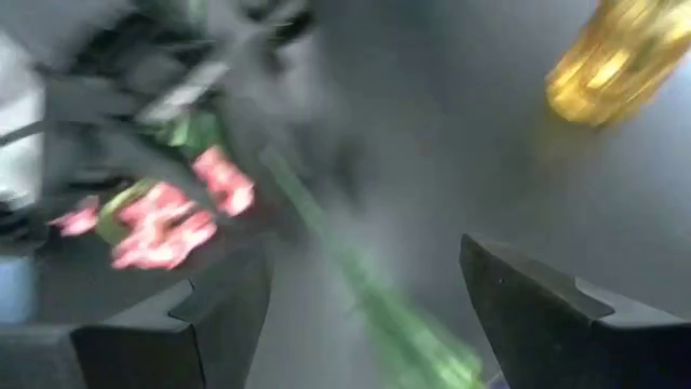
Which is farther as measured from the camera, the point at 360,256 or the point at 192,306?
the point at 360,256

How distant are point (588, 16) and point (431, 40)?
0.129 metres

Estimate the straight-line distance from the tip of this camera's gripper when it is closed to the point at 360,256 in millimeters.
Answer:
165

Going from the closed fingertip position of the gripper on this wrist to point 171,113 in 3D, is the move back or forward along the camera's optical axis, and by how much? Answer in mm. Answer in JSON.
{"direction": "forward", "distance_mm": 97}

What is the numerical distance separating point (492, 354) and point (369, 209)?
133mm

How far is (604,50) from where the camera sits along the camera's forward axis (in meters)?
0.209

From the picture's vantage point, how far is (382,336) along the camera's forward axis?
0.250 m

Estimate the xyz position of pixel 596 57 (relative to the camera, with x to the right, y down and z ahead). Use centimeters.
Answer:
(15.8, -8.3, 21.6)

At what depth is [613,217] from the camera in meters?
0.240

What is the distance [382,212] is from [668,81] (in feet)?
0.771

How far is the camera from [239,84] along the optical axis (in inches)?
7.70

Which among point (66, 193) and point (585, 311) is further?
point (66, 193)

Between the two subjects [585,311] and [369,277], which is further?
[369,277]

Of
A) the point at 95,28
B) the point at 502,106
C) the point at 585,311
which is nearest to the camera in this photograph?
the point at 585,311

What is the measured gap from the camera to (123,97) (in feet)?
0.623

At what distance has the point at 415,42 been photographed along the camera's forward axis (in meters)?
0.320

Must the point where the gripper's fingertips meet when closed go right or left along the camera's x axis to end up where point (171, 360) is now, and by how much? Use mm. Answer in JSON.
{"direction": "left", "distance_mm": 37}

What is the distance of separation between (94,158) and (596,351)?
22.4cm

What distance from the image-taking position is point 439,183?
27.5 cm

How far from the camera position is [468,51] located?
305 mm

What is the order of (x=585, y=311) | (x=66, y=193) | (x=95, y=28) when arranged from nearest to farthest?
(x=585, y=311), (x=95, y=28), (x=66, y=193)

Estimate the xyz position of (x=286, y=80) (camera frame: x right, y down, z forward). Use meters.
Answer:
(-0.055, -0.108, 0.341)

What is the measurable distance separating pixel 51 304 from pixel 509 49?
476 millimetres

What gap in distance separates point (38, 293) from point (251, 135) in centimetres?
25.5

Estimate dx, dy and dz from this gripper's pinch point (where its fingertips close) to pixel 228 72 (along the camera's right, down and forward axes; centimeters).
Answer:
(-7.3, -8.3, 8.0)

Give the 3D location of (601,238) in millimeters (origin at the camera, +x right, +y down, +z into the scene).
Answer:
(178, 32, 237)

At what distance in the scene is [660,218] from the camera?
233mm
